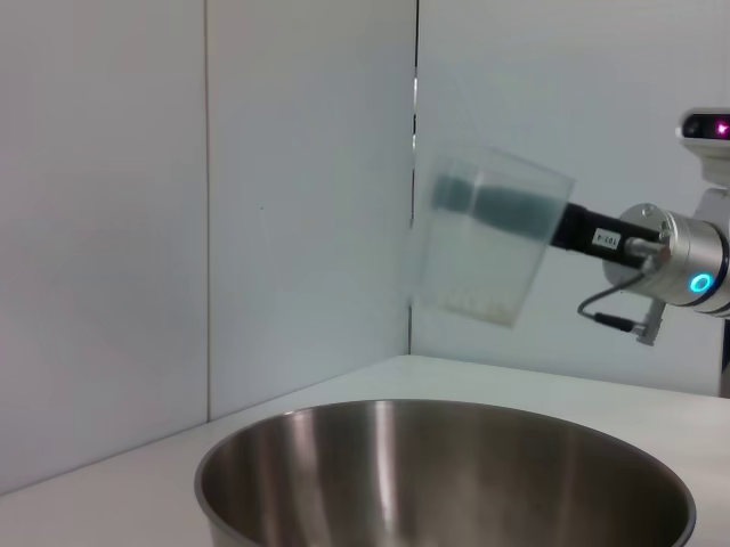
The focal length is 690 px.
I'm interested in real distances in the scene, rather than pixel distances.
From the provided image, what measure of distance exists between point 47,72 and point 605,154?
2.033 ft

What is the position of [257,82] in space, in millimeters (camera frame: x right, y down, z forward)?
(-99, -192, 689)

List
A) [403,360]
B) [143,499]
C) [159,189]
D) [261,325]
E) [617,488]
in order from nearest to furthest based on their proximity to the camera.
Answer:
[617,488] < [143,499] < [159,189] < [261,325] < [403,360]

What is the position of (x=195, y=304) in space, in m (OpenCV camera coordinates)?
(-0.149, 0.026, 0.641)

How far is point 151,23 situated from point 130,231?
0.17 metres

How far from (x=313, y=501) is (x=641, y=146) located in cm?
62.5

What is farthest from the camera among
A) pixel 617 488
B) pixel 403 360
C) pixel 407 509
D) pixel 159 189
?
pixel 403 360

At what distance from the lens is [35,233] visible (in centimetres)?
50.3

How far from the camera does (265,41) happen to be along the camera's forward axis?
27.35 inches

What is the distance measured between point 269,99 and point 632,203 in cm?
44.2

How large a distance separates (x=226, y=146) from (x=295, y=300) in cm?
19.4

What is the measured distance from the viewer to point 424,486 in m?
0.41

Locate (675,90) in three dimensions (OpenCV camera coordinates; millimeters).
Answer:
(361, -211, 796)

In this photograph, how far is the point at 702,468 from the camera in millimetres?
565

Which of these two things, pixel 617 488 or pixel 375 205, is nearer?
pixel 617 488

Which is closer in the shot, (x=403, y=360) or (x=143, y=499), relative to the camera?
(x=143, y=499)

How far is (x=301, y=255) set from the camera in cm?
77.0

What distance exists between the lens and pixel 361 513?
397 mm

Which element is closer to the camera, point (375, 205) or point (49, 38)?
point (49, 38)

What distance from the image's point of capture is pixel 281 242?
0.74 metres

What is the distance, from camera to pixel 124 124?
560 mm

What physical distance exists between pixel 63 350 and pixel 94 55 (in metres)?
0.23

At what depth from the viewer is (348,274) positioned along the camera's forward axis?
85.4 cm
